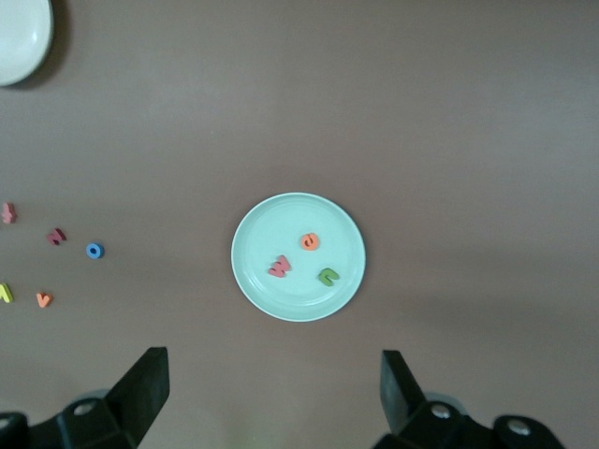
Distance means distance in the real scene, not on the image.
What's the length of the vector from point (524, 223) to point (498, 87)? Round it. Say it as you would aloud.

eight inches

Camera-to-point (201, 266) range? Round it. Say it as you would aloud.

twenty-three inches

Measured from the camera, is point (67, 233) farther than point (524, 223)?

yes

Report the depth value at point (498, 414). Round it. Say it as you would aloud.

twenty-two inches

Distance of point (443, 294) from the lens? Round it. Say it as you would aloud.

twenty-one inches

am i right that point (498, 87) is further from camera than point (72, 308)

no

